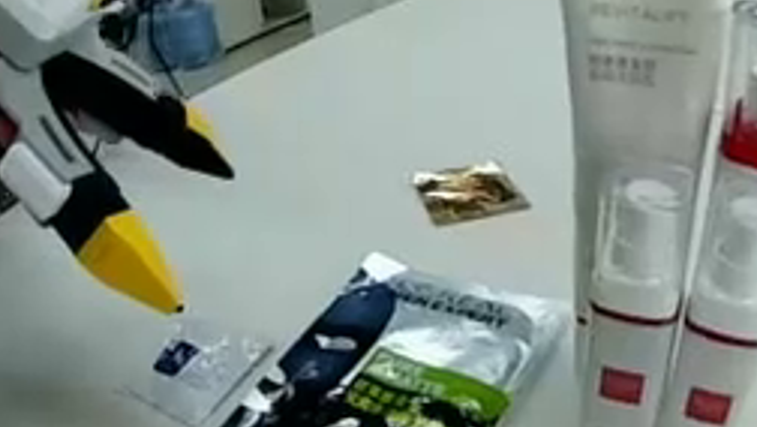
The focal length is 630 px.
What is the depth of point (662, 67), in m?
0.186
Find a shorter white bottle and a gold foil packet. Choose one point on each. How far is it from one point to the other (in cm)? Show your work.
Shorter white bottle: pixel (635, 290), depth ≈ 18.0 cm
Gold foil packet: pixel (455, 196), depth ≈ 41.3 cm
Gap in the image plane ≈ 8.1 cm
Depth gap = 41.3 - 18.0 = 23.3 cm
Distance = sqrt(gap in the image plane^2 + depth gap^2) = sqrt(8.1^2 + 23.3^2) = 24.7 cm
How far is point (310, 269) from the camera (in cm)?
36.1
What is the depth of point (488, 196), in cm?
41.0
